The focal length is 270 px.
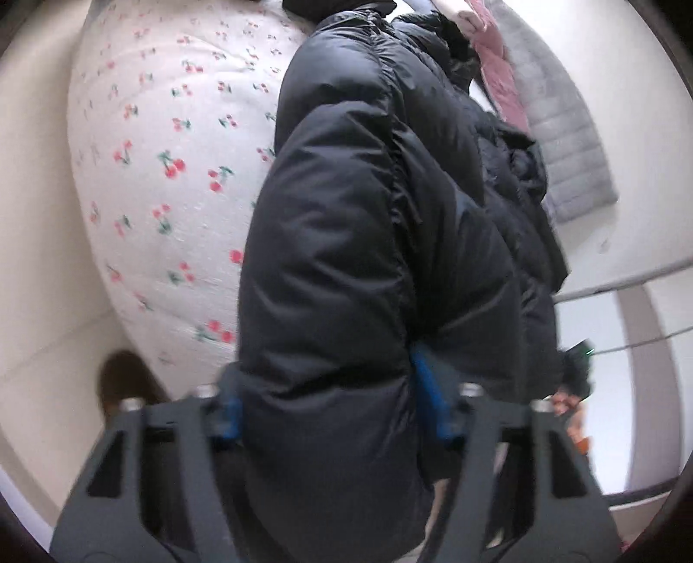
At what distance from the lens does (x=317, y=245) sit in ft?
0.253

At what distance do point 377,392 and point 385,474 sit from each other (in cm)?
3.1

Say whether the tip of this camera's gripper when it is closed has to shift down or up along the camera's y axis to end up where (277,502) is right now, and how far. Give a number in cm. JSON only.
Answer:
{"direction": "down", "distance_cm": 4.0}

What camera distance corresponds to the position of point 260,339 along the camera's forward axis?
0.251 feet

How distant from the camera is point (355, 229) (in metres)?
0.079

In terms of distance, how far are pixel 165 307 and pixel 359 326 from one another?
0.093 m

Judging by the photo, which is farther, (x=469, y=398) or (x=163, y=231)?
(x=163, y=231)

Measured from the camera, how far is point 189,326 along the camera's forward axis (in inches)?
4.33

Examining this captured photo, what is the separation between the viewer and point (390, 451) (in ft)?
0.242

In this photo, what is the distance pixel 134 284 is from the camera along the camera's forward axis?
0.101 meters

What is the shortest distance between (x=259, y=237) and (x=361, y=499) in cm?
9.4

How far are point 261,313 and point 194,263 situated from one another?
60mm

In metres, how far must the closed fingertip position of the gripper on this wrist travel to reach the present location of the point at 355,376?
0.055

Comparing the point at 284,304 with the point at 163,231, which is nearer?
the point at 284,304

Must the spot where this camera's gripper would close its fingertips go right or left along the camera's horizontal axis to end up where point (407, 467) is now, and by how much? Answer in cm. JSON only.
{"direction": "right", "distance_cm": 2.4}

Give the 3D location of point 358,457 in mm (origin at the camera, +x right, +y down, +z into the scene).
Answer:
(6, 54, 68)

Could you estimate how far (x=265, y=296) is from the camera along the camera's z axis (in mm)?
79

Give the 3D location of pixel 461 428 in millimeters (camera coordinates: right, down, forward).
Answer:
(33, 41, 60)

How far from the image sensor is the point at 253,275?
0.275 feet

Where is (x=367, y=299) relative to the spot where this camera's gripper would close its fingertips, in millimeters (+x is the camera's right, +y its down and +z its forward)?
(8, -30, -53)

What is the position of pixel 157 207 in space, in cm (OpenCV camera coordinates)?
(-9.1, -3.7, 10.7)

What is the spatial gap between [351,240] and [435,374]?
51 millimetres

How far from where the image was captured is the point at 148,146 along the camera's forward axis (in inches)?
4.08

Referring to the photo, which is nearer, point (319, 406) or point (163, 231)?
point (319, 406)

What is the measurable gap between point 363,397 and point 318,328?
25mm
